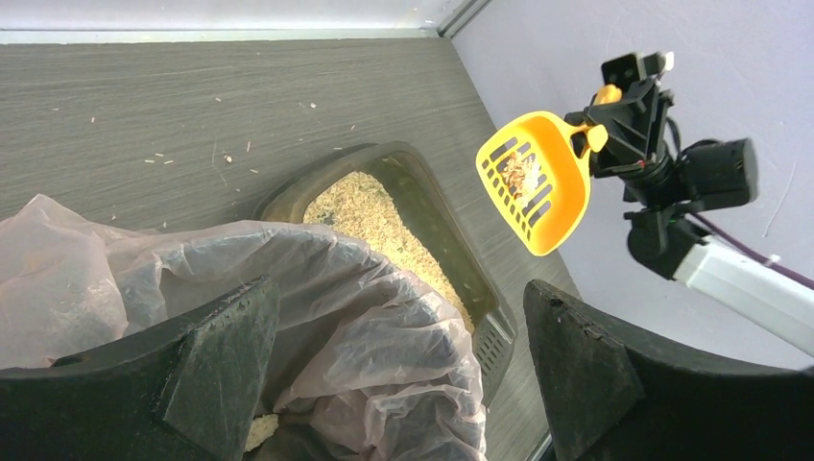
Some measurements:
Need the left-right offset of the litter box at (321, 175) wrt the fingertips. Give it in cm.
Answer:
left: 8.4 cm
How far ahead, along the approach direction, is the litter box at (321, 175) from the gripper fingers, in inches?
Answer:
approx. 9.1 in
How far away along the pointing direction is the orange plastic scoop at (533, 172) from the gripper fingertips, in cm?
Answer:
approx. 18.1 cm
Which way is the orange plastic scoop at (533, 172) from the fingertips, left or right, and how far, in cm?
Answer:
right: 10.8 cm
